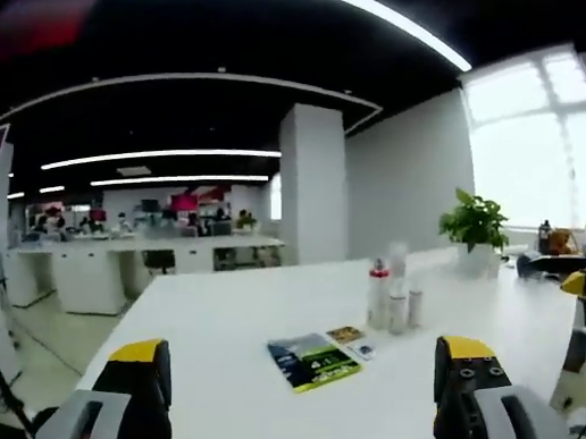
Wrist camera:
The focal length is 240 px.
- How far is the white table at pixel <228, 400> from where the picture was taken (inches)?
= 10.0
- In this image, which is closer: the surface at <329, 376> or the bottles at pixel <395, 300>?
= surface at <329, 376>
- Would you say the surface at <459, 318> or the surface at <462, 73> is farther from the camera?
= surface at <462, 73>
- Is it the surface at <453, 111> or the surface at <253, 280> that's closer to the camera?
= surface at <253, 280>
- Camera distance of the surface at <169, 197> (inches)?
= 190.4
